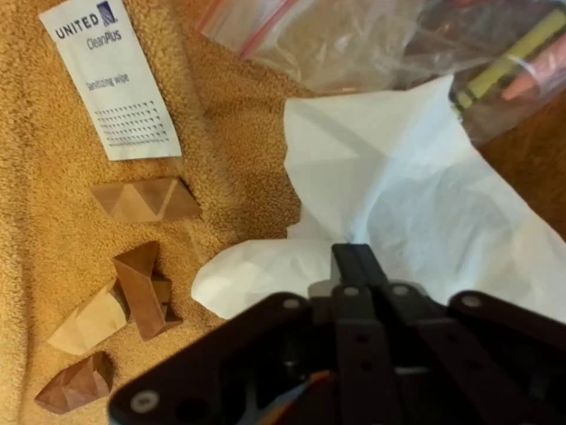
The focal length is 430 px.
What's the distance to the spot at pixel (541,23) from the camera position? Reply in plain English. The camera is 180 mm from the spot at pixel (541,23).
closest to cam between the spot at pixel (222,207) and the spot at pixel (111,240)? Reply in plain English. The spot at pixel (222,207) is closest.
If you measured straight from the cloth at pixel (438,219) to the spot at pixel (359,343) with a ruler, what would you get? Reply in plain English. Roughly 95 mm.
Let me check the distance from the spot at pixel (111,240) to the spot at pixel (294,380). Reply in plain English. Estimated: 186 mm.
